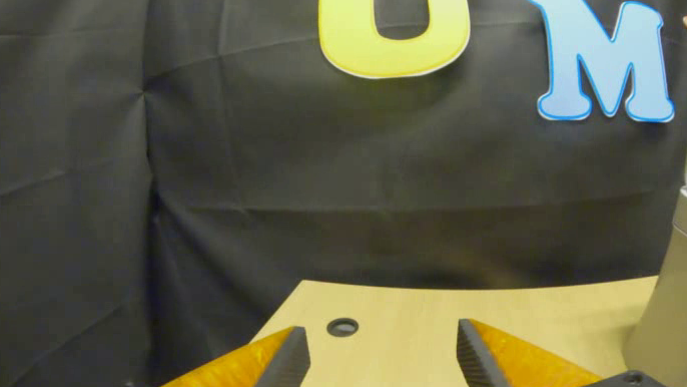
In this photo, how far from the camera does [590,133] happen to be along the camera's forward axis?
0.490m

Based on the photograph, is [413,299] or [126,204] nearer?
[413,299]

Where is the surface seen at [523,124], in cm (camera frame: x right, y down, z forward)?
(33.9, -14.8, 52.6)

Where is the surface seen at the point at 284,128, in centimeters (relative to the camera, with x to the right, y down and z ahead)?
(-12.5, -15.3, 65.4)

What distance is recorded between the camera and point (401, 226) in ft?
2.103

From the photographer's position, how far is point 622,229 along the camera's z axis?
1.686 feet

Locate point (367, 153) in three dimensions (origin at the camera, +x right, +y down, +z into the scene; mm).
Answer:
(46, -88, 624)

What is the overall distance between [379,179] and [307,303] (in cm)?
32.3

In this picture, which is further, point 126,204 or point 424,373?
point 126,204

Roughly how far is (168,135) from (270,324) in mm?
578

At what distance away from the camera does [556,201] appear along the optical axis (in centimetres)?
54.3

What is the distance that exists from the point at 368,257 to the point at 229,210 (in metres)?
0.353

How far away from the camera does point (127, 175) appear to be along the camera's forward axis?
731mm

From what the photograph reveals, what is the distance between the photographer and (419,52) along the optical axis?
1.787ft

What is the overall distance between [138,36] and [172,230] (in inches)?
25.26

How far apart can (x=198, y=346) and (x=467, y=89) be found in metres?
1.164

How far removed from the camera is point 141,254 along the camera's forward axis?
0.776 metres

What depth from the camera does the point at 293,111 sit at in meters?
0.640

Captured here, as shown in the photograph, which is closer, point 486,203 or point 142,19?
point 486,203

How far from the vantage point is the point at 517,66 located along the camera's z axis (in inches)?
19.75

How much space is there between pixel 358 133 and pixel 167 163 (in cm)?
51.8
